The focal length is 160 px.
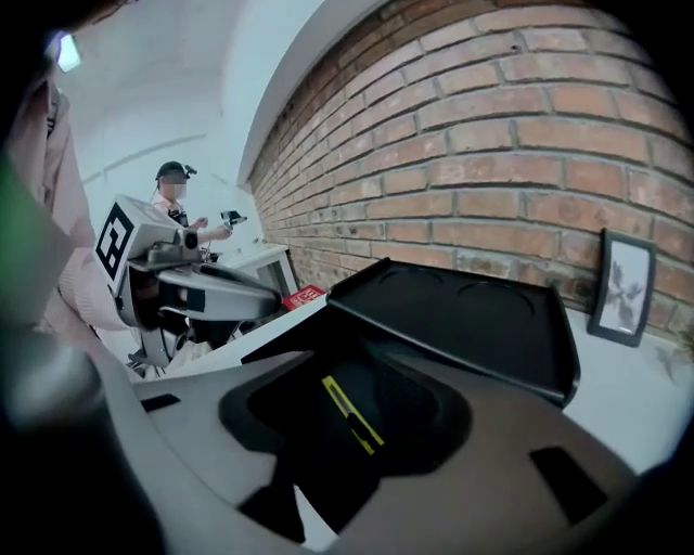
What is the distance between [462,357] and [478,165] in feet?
0.98

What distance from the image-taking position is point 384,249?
1.452 feet

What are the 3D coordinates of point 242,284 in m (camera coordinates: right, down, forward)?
(-0.093, 0.008, 0.128)

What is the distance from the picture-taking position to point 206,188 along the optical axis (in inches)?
45.25

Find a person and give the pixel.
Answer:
(174,202)

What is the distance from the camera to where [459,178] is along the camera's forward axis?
0.769 feet

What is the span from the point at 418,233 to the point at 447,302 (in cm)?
23.6

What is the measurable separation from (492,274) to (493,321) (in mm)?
198

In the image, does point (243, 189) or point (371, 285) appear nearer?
point (371, 285)

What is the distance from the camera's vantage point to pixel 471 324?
4.70 inches

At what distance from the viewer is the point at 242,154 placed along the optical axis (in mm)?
790

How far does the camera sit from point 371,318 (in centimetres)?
15.9

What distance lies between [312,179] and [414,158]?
0.42m

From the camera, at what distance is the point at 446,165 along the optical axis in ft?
0.79

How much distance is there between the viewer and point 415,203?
322mm

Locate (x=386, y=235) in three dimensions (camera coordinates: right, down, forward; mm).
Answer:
(100, -104, 419)

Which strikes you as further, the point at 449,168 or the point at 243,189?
the point at 243,189
